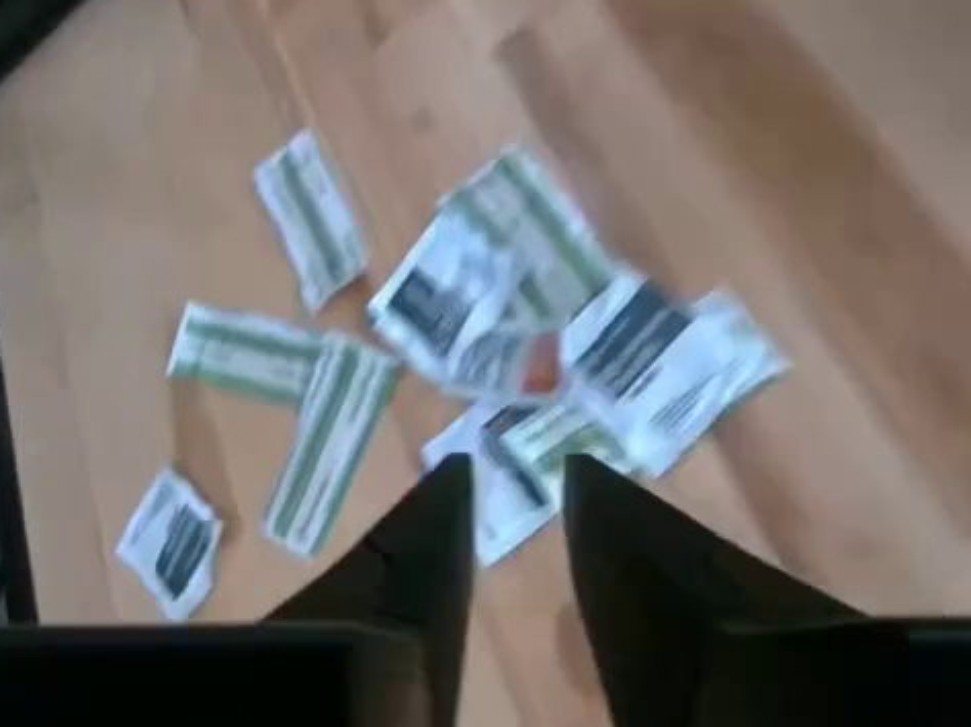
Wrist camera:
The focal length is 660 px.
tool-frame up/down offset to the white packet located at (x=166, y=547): Down 4.8 inches.
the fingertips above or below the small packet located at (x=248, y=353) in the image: Below.
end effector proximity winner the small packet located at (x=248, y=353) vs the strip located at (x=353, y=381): The strip.
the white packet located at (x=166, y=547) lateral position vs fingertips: Left 5.5 inches.
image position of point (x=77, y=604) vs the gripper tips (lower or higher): Lower.
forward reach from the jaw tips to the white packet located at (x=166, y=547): 5.7 inches.
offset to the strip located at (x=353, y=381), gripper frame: Left 2.1 inches, down 1.7 inches, forward 5.8 inches.
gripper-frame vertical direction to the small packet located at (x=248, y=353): Down.
